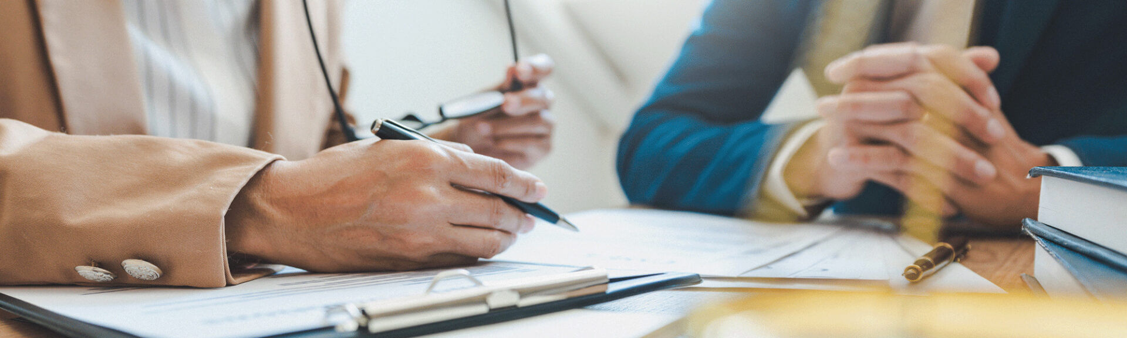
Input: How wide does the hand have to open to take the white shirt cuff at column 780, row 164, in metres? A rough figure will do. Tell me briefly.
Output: 0.07m or so.
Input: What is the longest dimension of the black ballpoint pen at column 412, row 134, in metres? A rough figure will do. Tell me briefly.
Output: Maybe 0.13m.
